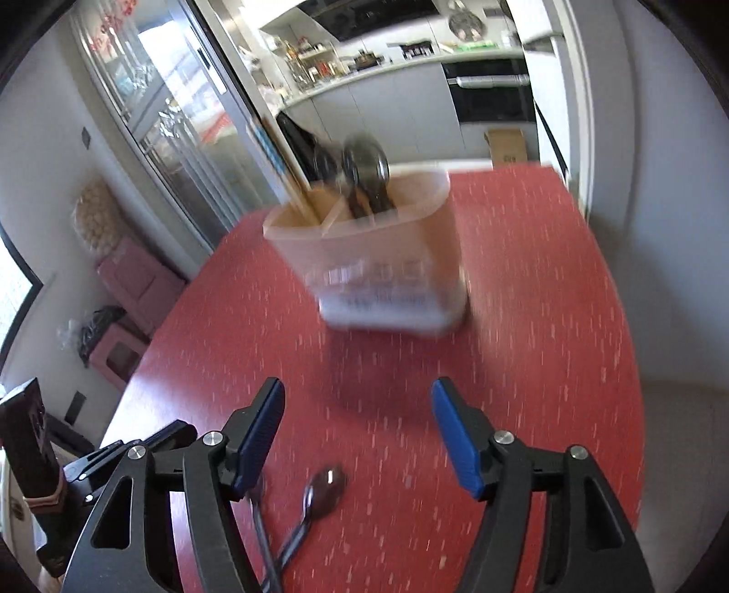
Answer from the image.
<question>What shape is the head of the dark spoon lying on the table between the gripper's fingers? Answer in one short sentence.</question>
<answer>The spoon's head is oval.</answer>
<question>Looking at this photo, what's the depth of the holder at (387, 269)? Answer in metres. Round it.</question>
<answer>Maybe 0.21 m.</answer>
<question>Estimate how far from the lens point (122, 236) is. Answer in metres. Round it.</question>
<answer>Looks like 1.06 m.</answer>
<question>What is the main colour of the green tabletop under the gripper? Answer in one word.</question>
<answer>Red</answer>
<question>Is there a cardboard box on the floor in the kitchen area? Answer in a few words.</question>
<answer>Yes, there is one.</answer>
